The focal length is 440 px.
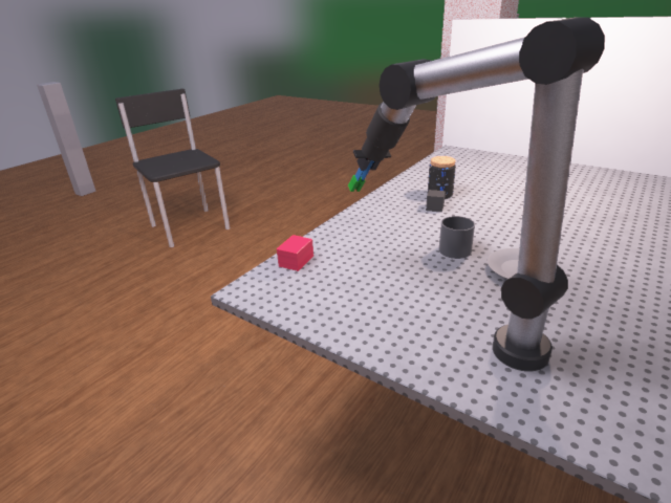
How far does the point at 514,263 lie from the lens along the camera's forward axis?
3.743 ft

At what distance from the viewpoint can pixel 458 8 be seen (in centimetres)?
248.2

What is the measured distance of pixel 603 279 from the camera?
107.1 centimetres

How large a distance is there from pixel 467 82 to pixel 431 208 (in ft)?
2.419

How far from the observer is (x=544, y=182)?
2.219 feet

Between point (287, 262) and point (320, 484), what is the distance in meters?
0.741

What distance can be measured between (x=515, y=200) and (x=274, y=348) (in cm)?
114.5

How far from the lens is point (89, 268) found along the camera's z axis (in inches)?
102.04

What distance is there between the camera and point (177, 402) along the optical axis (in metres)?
1.693

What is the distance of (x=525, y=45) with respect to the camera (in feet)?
2.012

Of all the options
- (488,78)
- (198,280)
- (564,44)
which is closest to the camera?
(564,44)

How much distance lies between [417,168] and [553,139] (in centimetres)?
117.2

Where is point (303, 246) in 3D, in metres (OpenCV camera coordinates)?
(-0.083, -0.012, 1.156)

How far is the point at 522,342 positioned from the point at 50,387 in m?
1.822

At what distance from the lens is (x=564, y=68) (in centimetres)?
58.6

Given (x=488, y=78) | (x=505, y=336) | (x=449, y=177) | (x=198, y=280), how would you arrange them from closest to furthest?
(x=488, y=78) → (x=505, y=336) → (x=449, y=177) → (x=198, y=280)

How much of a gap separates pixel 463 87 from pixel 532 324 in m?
0.428

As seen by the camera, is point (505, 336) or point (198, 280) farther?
point (198, 280)

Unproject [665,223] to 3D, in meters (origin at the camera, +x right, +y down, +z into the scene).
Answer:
(0.970, -0.082, 1.305)

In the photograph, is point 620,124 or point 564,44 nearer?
point 564,44

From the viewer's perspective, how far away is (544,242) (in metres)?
0.716

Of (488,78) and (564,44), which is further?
(488,78)

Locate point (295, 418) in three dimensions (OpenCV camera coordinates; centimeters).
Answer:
(-14.6, 60.6, 160.8)
